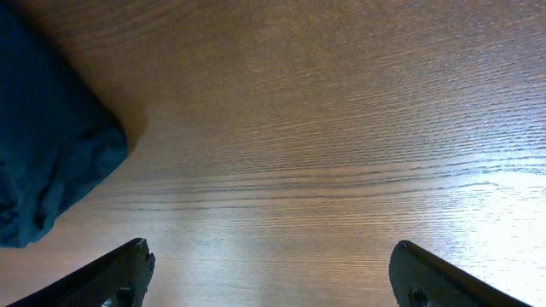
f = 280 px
Prompt: If I'm looking through this camera, how far away is the surface at 358,202?
Response: Maybe 23 cm.

Prompt: What's the distance to the surface at 482,240 from the camera position?
Response: 21 cm or so.

Prompt: Camera-to-surface at 493,20 range?
Response: Roughly 16 cm from the viewpoint.

Prompt: Which lies at the greater depth: the surface at 490,129 or the surface at 35,291?
Response: The surface at 35,291, I'd say.

Prompt: What's the as-the-crow-flies distance from the surface at 358,202 to the surface at 181,55?
Response: Approximately 19 cm.

Prompt: What depth would a depth sensor at the camera report for the surface at 181,55?
Response: About 22 cm.

Prompt: How far does the camera sit from the surface at 107,97?
Response: Roughly 26 cm from the viewpoint.

